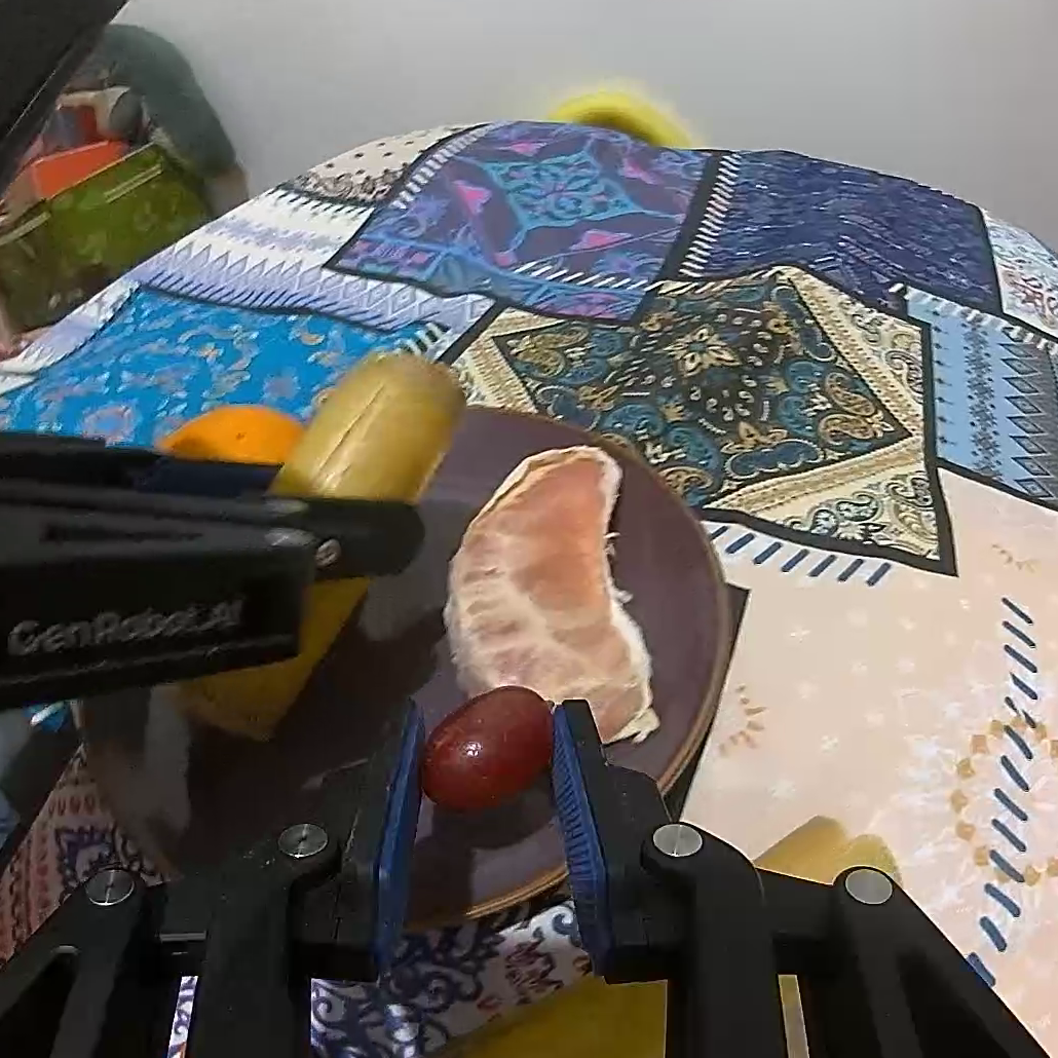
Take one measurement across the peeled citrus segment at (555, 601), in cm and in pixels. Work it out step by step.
Real size ≈ 4.6 cm
Edge pixels: (446, 619), (618, 591)
Size in pixels = √((618 − 446)² + (619 − 591)²) = 174 px
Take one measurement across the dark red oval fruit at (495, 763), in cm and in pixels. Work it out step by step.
Real size ≈ 1.9 cm
Edge pixels: (459, 708), (516, 793)
Size in pixels = √((516 − 459)² + (793 − 708)²) = 102 px
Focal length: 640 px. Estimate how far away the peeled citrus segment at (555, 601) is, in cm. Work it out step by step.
Distance = focal length × real size ÷ size in pixels = 640 × 4.6 ÷ 174 = 16.9 cm
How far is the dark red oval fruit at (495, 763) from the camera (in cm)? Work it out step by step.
Distance = focal length × real size ÷ size in pixels = 640 × 1.9 ÷ 102 = 11.9 cm
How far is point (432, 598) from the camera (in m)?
0.189
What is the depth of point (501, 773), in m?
0.108
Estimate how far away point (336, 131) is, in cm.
110.0
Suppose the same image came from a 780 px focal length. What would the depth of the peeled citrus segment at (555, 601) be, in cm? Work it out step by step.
Distance = focal length × real size ÷ size in pixels = 780 × 4.6 ÷ 174 = 20.6 cm
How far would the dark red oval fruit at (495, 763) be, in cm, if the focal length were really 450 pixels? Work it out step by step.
Distance = focal length × real size ÷ size in pixels = 450 × 1.9 ÷ 102 = 8.4 cm
